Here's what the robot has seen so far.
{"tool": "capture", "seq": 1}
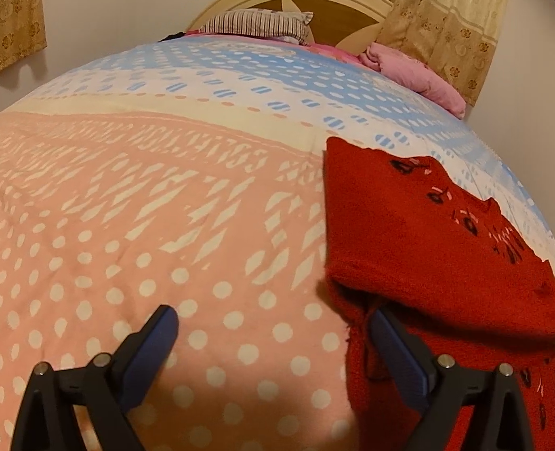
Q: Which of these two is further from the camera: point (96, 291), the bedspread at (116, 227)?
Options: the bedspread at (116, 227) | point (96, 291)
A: the bedspread at (116, 227)
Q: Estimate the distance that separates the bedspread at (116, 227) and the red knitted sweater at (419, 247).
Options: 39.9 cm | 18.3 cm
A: 18.3 cm
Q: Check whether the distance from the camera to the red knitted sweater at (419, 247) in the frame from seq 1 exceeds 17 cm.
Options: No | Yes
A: No
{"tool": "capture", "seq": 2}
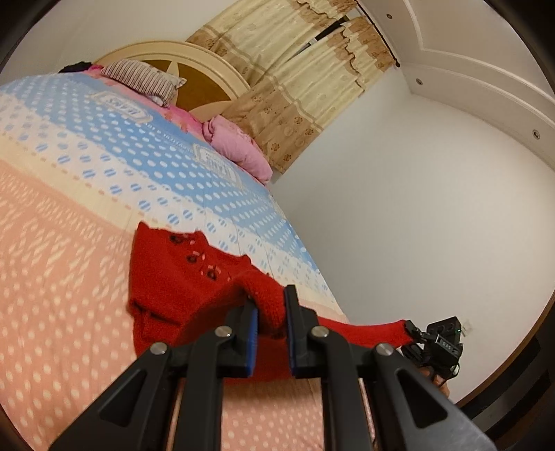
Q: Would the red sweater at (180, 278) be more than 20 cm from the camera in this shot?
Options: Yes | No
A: Yes
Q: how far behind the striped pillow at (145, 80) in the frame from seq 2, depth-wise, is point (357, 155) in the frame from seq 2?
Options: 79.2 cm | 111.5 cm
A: 111.5 cm
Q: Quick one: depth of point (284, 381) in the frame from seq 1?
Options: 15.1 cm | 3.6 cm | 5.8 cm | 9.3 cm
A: 9.3 cm
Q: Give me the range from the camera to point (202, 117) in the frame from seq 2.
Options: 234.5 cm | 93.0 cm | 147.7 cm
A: 147.7 cm
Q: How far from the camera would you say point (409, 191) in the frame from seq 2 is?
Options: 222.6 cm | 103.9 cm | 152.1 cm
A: 152.1 cm
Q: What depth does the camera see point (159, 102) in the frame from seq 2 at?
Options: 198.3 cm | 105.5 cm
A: 105.5 cm
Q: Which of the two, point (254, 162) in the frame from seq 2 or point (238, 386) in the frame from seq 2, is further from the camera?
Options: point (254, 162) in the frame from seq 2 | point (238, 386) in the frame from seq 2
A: point (254, 162) in the frame from seq 2
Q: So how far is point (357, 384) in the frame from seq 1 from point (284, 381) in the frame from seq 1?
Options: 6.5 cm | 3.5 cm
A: 3.5 cm
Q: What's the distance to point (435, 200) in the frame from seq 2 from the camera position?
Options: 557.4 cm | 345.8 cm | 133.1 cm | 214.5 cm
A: 133.1 cm
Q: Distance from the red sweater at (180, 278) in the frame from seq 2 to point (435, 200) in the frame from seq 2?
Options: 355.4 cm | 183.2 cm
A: 183.2 cm
